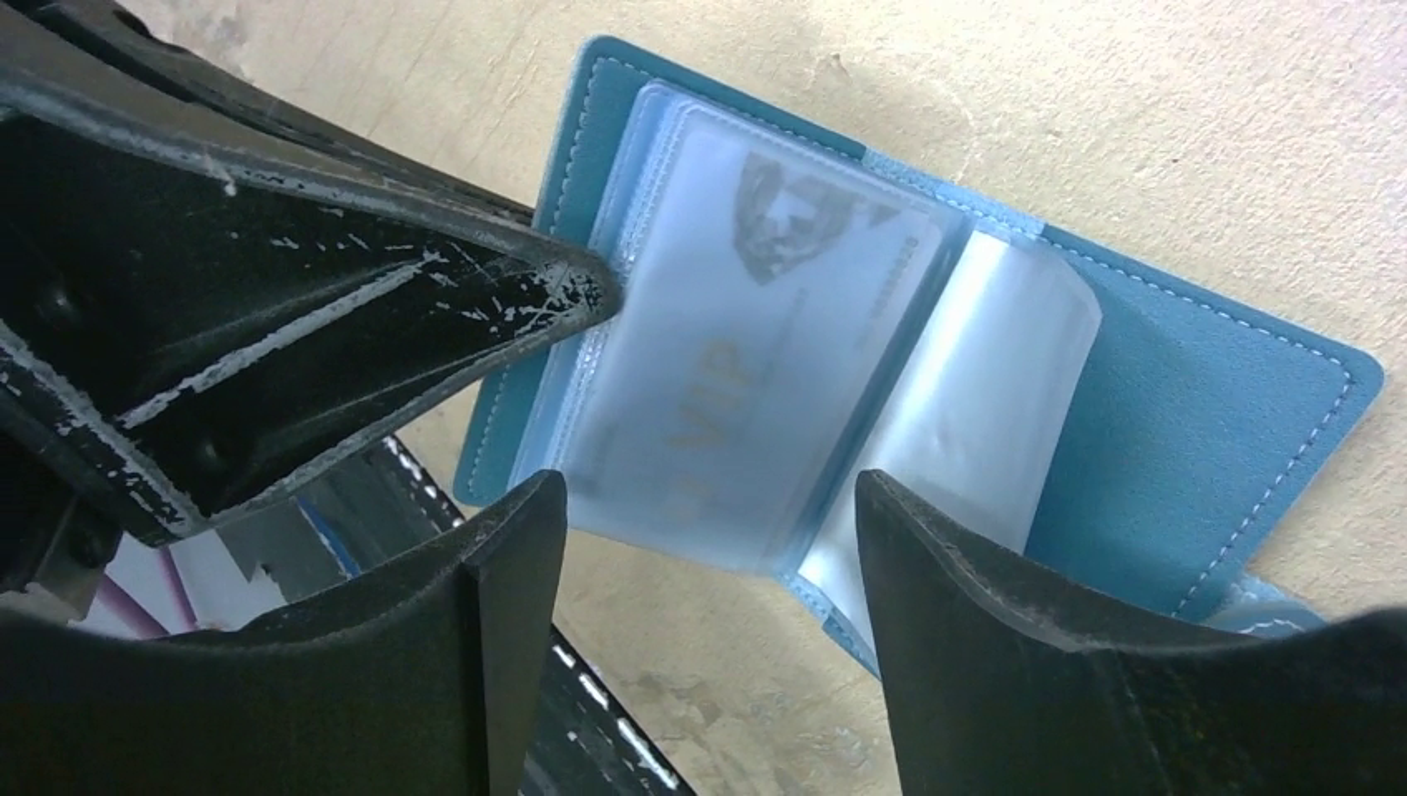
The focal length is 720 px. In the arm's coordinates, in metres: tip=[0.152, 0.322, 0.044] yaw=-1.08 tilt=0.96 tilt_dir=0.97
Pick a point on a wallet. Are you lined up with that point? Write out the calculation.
Wallet: at (1218, 402)
Spot straight below the gripper: (731, 477)
Offset right in the picture ≈ 0.087 m
Offset up in the picture ≈ 0.018 m
Picture right, in the arm's axes = (cos(yaw), sin(yaw)) = (cos(-1.08), sin(-1.08)) = (0.471, -0.882)
Picture up, in the arm's axes = (-sin(yaw), cos(yaw)) = (0.882, 0.471)
Move = offset right × picture right + offset up × picture up = 0.087 × (0.471, -0.882) + 0.018 × (0.882, 0.471) = (0.057, -0.068) m
New position = tip + move = (0.152, 0.322) + (0.057, -0.068) = (0.209, 0.254) m
Distance to move = √(0.057² + (-0.068)²) = 0.089 m
Lined up (within 0.02 m)? 0.089 ≥ 0.02, so no
